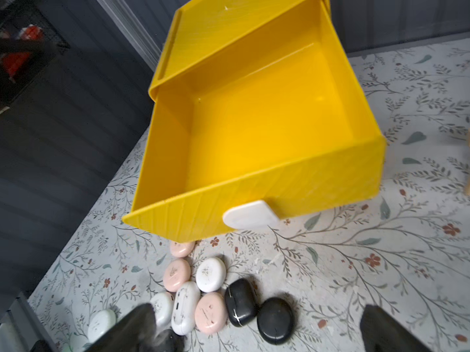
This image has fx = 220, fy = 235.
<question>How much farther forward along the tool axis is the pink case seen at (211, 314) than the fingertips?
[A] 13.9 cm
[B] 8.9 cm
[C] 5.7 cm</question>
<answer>[A]</answer>
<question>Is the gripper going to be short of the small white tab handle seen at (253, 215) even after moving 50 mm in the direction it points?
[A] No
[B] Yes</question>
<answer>[B]</answer>
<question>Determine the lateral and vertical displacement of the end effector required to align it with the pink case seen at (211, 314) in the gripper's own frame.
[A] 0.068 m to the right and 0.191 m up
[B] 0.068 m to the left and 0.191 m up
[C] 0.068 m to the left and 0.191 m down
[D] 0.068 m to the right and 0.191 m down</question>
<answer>[C]</answer>
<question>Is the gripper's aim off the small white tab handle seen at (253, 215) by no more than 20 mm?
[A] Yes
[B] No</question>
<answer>[A]</answer>
